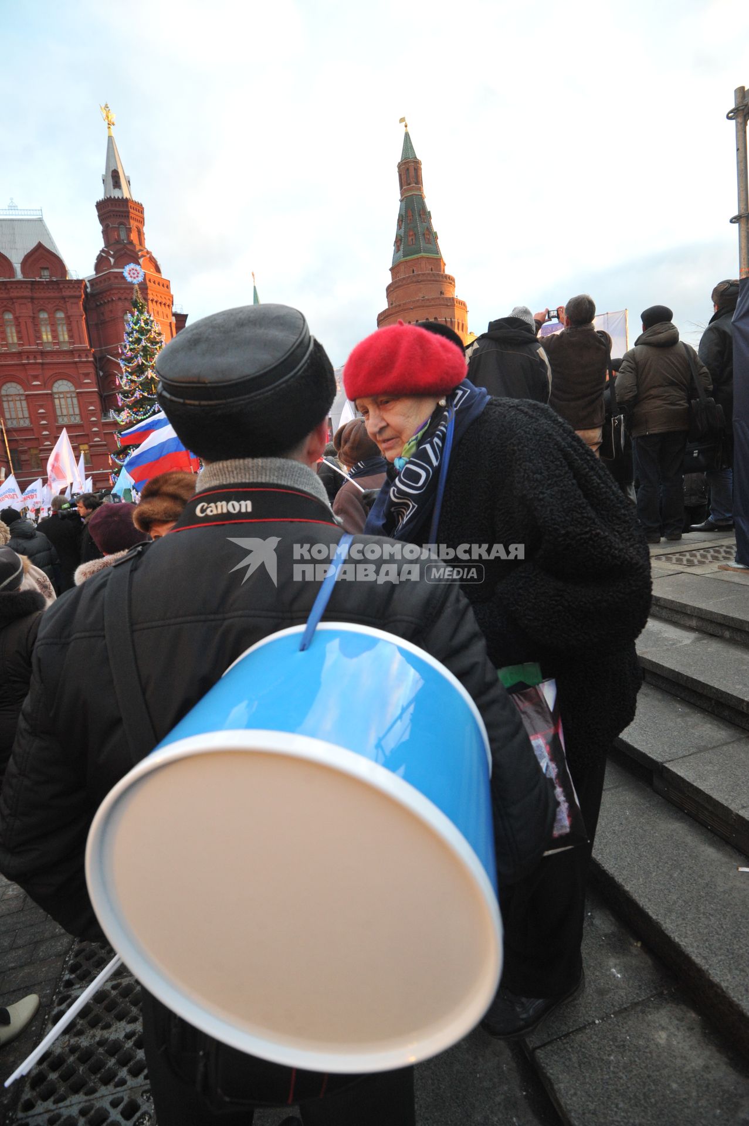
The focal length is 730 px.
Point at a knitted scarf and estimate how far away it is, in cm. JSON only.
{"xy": [423, 470], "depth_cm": 152.8}
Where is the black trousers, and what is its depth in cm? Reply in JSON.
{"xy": [551, 908], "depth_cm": 155.0}
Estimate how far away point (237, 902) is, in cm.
95.8
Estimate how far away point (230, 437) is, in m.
1.15
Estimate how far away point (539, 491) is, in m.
1.41
